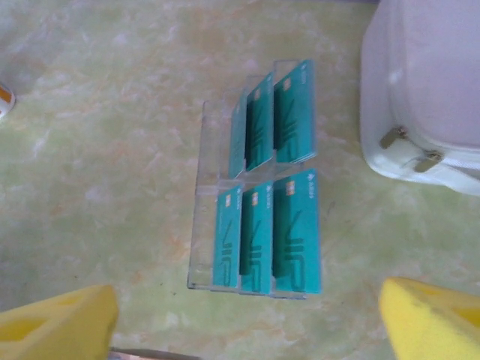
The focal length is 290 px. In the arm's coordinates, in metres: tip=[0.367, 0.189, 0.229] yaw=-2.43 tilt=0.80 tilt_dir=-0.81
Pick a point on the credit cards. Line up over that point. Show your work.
Credit cards: at (269, 224)
Where the gripper would land: (256, 292)
Gap right in the picture ≈ 0.011 m
Gap up in the picture ≈ 0.048 m
Picture right, in the arm's axes = (cos(yaw), sin(yaw)) = (cos(-2.43), sin(-2.43)) = (-0.757, -0.653)
Picture up, in the arm's axes = (-sin(yaw), cos(yaw)) = (0.653, -0.757)
Move = gap right × picture right + gap up × picture up = 0.011 × (-0.757, -0.653) + 0.048 × (0.653, -0.757) = (0.023, -0.044) m
Goal = tip + move = (0.367, 0.189) + (0.023, -0.044) = (0.390, 0.145) m
Length of the move = √(0.023² + (-0.044)²) = 0.050 m
Lined up already (within 0.02 m)? 0.050 ≥ 0.02, so no
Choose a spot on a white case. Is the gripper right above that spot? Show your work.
White case: at (427, 90)
Where the gripper would land: (256, 292)
Gap right in the picture ≈ 0.155 m
Gap up in the picture ≈ 0.162 m
Picture right, in the arm's axes = (cos(yaw), sin(yaw)) = (cos(-2.43), sin(-2.43)) = (-0.757, -0.653)
Picture up, in the arm's axes = (-sin(yaw), cos(yaw)) = (0.653, -0.757)
Move = gap right × picture right + gap up × picture up = 0.155 × (-0.757, -0.653) + 0.162 × (0.653, -0.757) = (-0.012, -0.224) m
Goal = tip + move = (0.367, 0.189) + (-0.012, -0.224) = (0.355, -0.035) m
Length of the move = √((-0.012)² + (-0.224)²) = 0.224 m
Lined up (within 0.02 m)? 0.224 ≥ 0.02, so no
